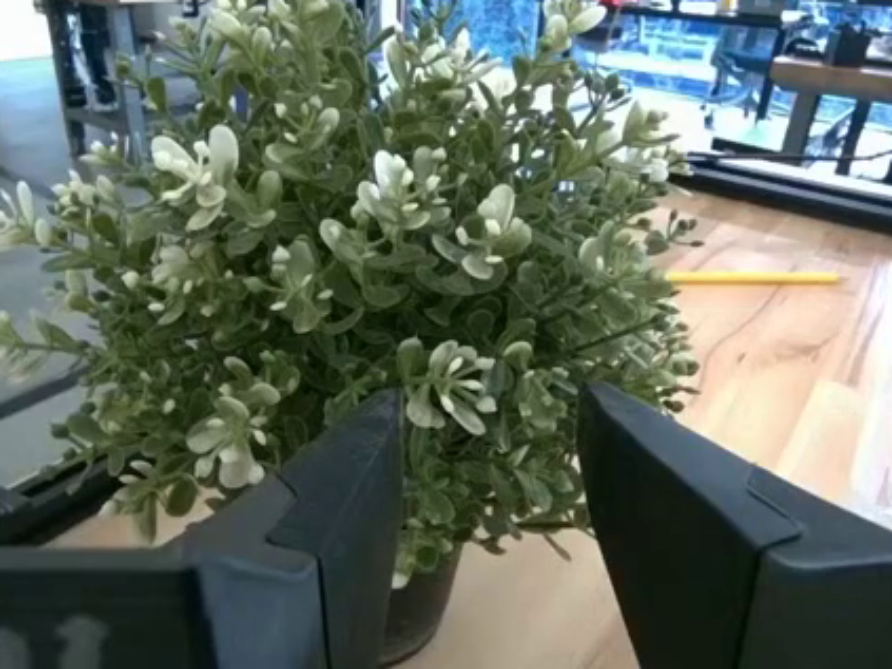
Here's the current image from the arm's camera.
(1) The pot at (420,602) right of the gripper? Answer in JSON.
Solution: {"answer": false}
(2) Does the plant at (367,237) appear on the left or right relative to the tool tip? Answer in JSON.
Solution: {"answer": "left"}
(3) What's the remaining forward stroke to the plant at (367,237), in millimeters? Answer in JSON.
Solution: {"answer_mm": 42}
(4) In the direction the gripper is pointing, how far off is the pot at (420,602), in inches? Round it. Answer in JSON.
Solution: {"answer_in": 4}
